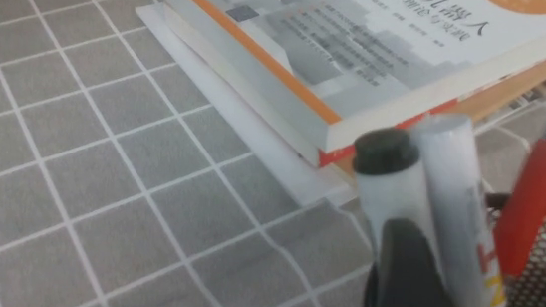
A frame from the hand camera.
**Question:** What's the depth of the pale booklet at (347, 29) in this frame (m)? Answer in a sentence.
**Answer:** The estimated depth of the pale booklet at (347, 29) from the camera is 0.345 m.

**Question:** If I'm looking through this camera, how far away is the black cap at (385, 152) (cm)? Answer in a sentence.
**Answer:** Measured from the camera, the black cap at (385, 152) is 13.2 cm away.

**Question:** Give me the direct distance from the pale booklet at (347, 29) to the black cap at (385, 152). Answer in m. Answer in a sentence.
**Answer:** The distance from the pale booklet at (347, 29) to the black cap at (385, 152) is 0.224 m.

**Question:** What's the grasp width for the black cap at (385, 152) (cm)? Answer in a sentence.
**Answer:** Edge to edge, the black cap at (385, 152) spans 1.3 cm.

